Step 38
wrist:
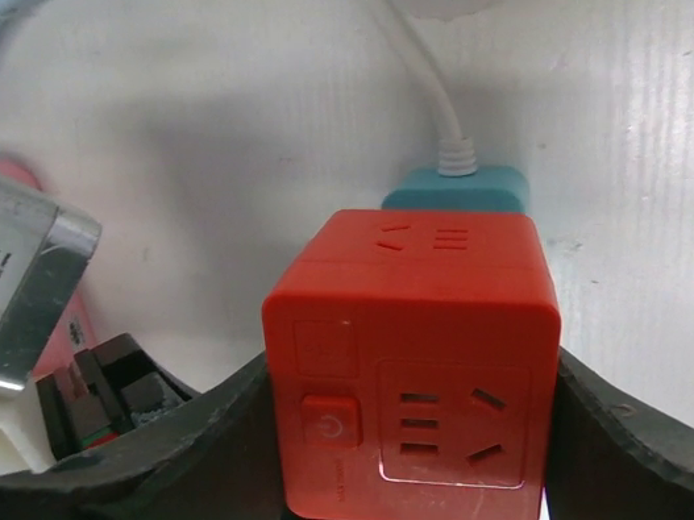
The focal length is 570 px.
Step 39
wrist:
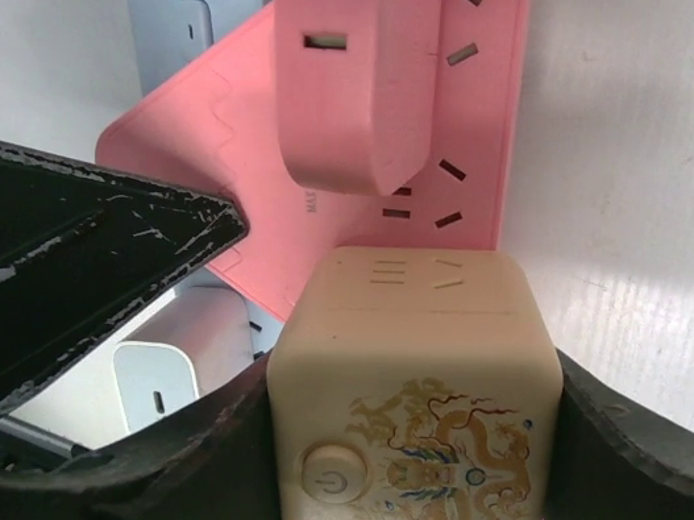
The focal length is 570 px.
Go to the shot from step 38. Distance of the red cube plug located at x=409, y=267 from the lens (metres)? about 0.117 meters
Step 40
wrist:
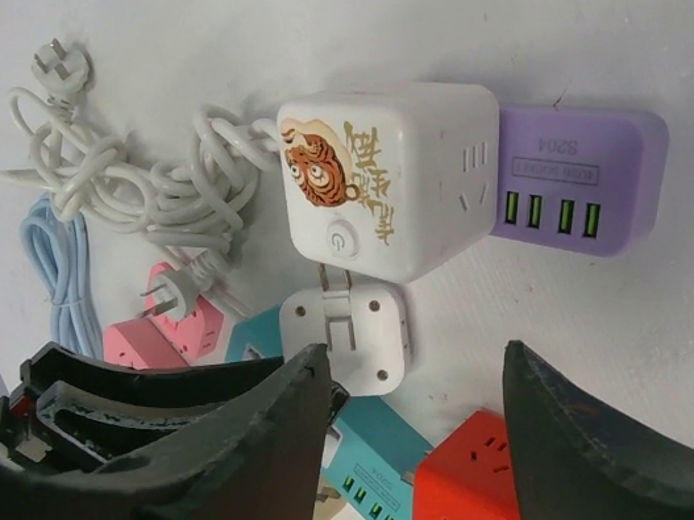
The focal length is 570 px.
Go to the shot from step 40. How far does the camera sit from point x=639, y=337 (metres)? about 0.212 meters
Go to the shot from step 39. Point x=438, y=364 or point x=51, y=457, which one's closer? point x=438, y=364
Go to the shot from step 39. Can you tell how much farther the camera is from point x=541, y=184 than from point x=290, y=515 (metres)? about 0.064 meters
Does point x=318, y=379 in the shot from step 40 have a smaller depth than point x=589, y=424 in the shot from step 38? no
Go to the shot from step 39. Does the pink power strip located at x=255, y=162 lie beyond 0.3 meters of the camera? no
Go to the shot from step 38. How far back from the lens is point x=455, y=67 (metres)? about 0.200 meters
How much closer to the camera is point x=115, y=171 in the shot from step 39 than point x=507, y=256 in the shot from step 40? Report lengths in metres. 0.093 meters
